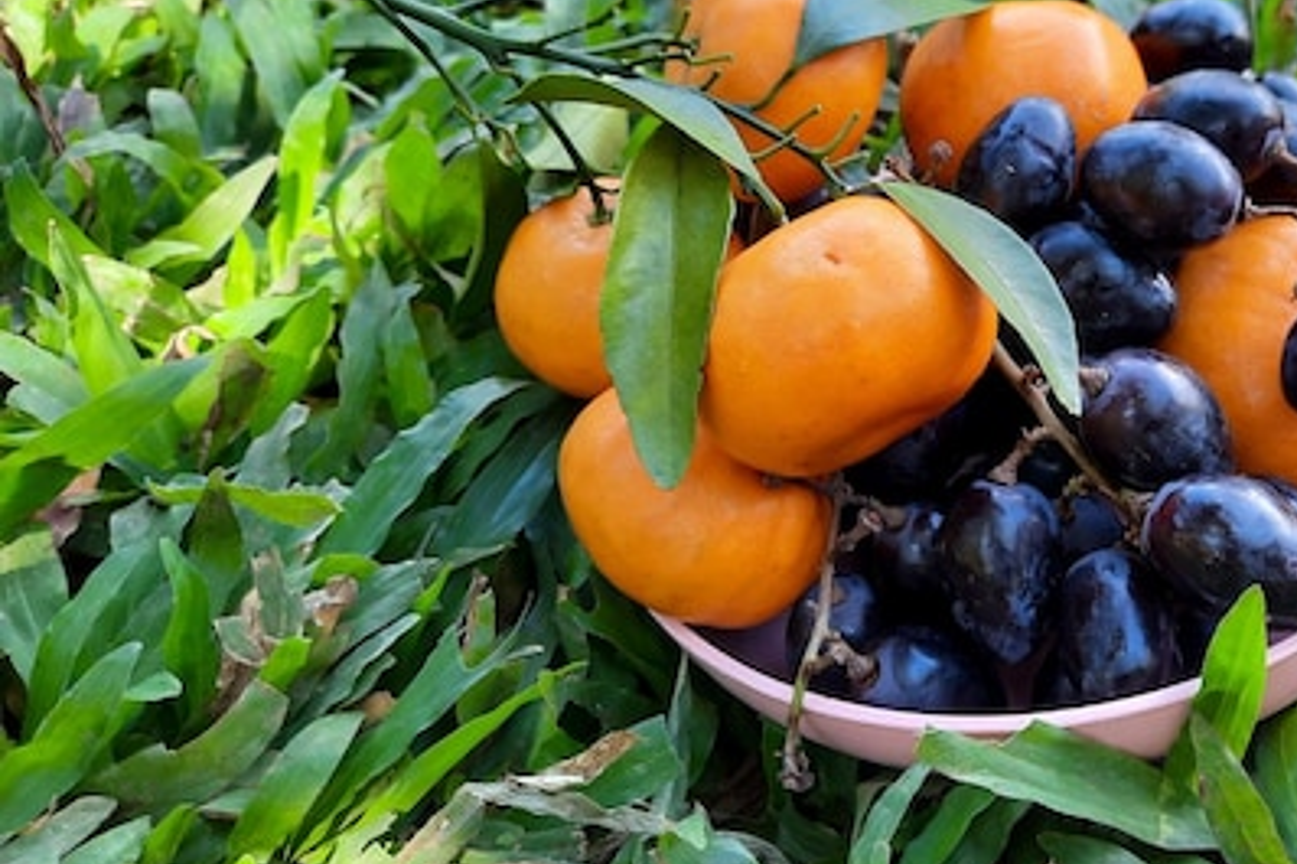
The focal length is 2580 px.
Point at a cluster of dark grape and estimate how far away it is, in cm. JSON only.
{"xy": [1145, 441], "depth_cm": 47.9}
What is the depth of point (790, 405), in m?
0.47
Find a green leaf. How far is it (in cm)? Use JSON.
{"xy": [663, 295], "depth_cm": 47.4}
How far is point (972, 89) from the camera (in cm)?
54.3
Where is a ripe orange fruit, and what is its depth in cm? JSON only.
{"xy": [1249, 366], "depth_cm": 51.2}
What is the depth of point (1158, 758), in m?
0.50
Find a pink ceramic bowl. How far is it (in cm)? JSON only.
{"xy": [1165, 705], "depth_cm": 48.1}
